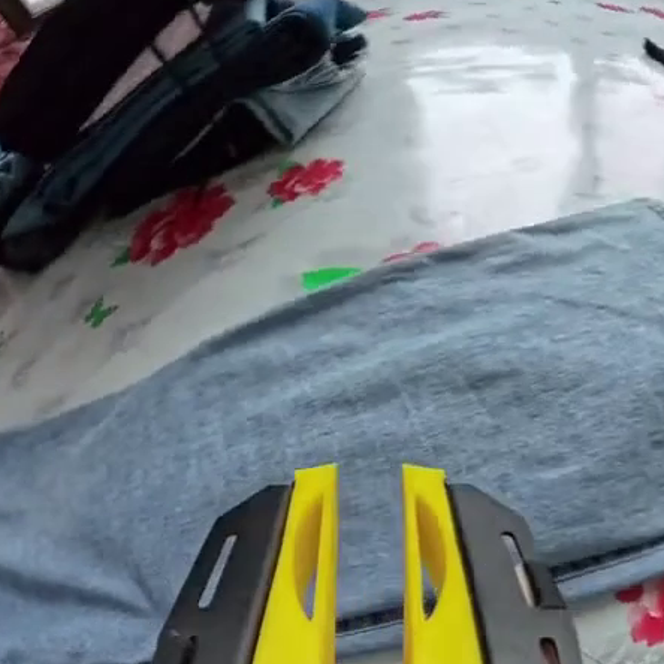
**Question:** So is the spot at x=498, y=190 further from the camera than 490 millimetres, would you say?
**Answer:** no

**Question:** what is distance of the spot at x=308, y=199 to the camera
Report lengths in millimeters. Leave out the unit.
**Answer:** 426

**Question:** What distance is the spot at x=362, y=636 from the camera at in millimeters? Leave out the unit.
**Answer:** 172

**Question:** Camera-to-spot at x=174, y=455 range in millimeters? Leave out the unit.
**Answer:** 283

